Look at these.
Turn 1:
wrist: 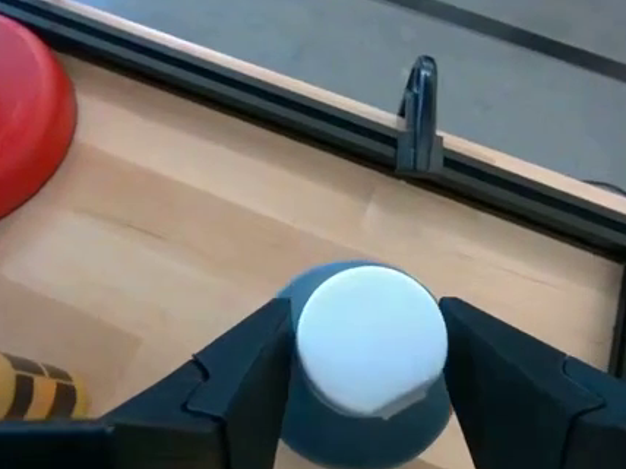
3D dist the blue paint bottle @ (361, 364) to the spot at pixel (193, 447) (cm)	3.9
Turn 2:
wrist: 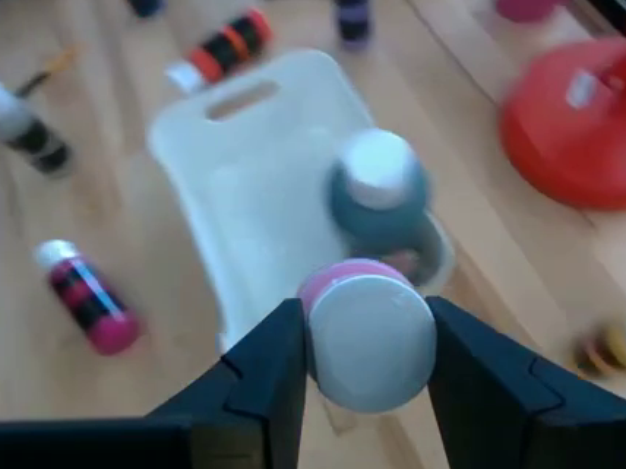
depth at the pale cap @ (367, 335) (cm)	9.0
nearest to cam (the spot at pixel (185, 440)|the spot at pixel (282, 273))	spot at pixel (185, 440)
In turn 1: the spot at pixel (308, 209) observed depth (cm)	27.2
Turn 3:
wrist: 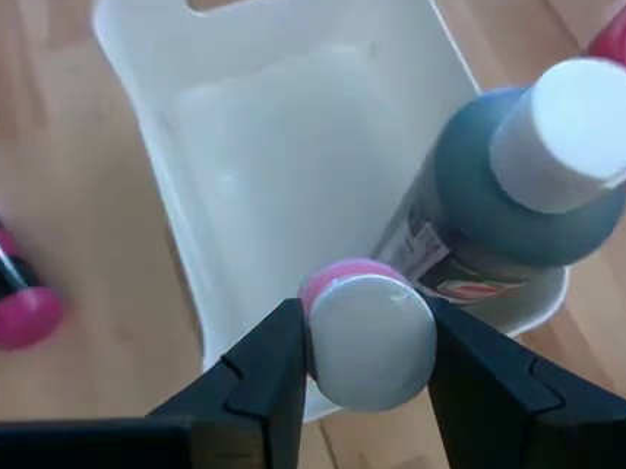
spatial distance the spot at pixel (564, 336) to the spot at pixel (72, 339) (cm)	25.2
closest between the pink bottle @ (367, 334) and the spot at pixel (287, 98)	pink bottle @ (367, 334)
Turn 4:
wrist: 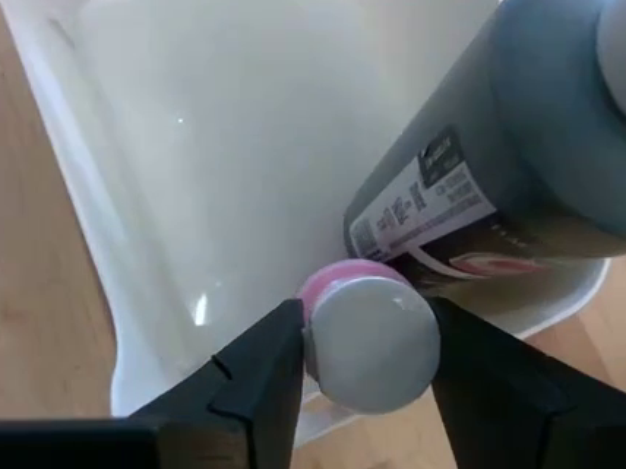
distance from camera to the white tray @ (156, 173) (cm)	19.9
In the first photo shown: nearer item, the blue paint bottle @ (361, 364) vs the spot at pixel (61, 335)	blue paint bottle @ (361, 364)
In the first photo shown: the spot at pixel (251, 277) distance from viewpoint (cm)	25.6
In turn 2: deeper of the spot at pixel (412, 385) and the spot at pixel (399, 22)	spot at pixel (399, 22)
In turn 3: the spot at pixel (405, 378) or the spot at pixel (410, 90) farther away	spot at pixel (410, 90)
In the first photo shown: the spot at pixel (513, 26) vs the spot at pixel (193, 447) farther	spot at pixel (513, 26)
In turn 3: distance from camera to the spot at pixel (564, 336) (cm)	24.2
